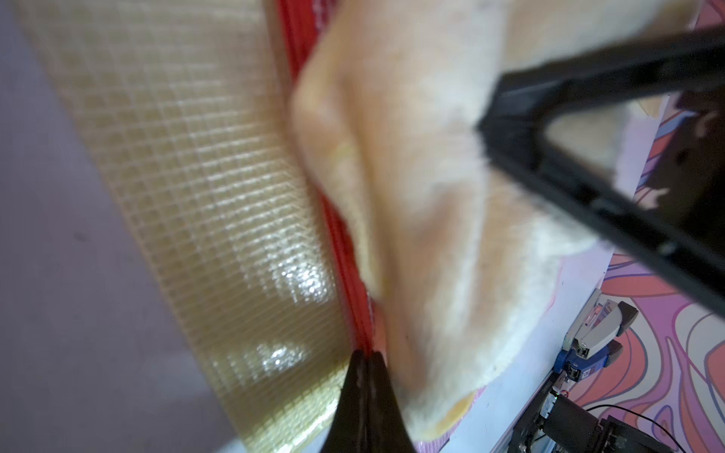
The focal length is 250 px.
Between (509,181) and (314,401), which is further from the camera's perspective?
(314,401)

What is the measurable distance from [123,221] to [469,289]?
77 millimetres

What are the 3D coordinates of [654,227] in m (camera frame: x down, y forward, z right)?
(0.001, 0.064, 0.074)

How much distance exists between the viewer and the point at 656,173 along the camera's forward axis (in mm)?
64

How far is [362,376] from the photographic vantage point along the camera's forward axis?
0.259 ft

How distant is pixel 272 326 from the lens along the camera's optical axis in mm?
76

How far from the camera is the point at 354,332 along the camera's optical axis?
0.315 feet

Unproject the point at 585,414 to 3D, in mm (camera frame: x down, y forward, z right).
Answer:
(261, 367, 324)

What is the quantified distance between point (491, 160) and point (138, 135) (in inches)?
2.87

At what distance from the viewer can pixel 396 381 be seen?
81mm

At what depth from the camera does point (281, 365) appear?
3.21 inches

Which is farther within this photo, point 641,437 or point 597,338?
point 597,338

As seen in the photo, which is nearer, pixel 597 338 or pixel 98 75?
pixel 98 75

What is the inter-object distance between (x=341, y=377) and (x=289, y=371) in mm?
26

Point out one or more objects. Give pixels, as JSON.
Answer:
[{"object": "yellow cloth", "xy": [431, 196]}, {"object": "yellowish mesh pouch", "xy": [203, 196]}]

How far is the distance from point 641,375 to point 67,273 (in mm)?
858

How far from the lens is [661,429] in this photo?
51.5cm

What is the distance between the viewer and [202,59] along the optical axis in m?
0.047
